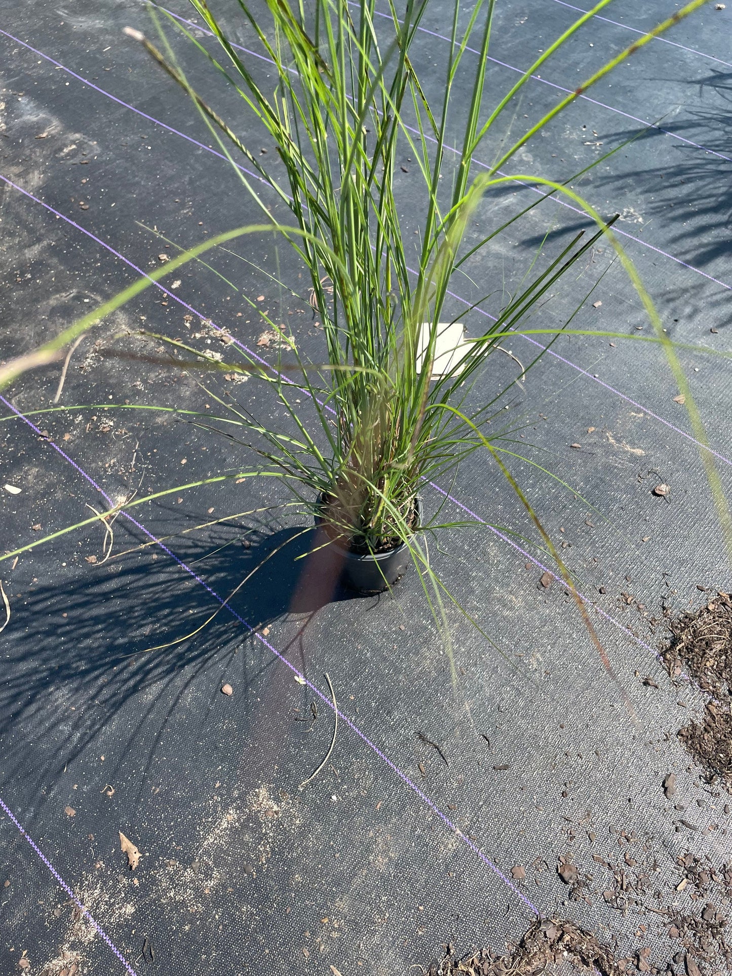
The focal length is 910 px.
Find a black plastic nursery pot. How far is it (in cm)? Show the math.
Pixel: (374, 563)
Opposite edges: (342, 580), (421, 523)
Apparent size = √((421 - 342)² + (580 - 523)²) = 97 px
True size ≈ 13.3 cm
Distance from the camera = focal length · true size / apparent size = 910 · 13.3 / 97 = 124.8 cm
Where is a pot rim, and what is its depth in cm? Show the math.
Pixel: (373, 554)
Opposite edges: (333, 546), (421, 522)
Apparent size = √((421 - 333)² + (546 - 522)²) = 91 px
True size ≈ 11.8 cm
Distance from the camera = focal length · true size / apparent size = 910 · 11.8 / 91 = 118.0 cm
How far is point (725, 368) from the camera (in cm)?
153.0
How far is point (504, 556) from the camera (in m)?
1.33
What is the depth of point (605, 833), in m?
1.11
